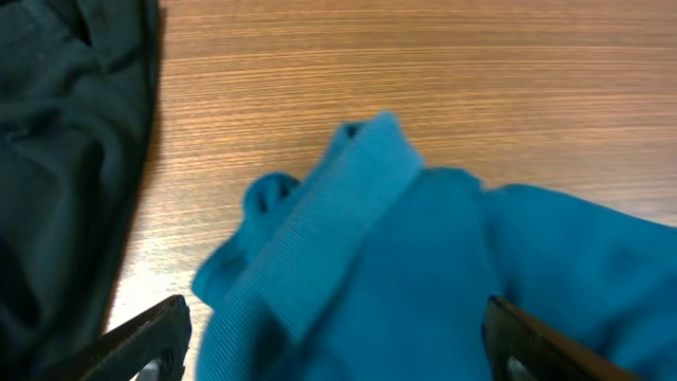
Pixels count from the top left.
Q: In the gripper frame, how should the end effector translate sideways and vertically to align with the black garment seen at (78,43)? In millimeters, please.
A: The sideways and vertical offset from the gripper's axis to the black garment seen at (78,43) is 149 mm to the left and 62 mm up.
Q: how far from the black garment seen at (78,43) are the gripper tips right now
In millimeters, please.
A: The separation between the fingertips and the black garment measures 214 mm.
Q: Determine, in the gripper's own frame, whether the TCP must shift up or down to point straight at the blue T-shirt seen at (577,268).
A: To aim directly at the blue T-shirt seen at (577,268), the end effector must shift, in its own frame, down.
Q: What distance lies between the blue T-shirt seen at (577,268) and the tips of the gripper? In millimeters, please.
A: Right now, the blue T-shirt is 153 mm from the gripper tips.
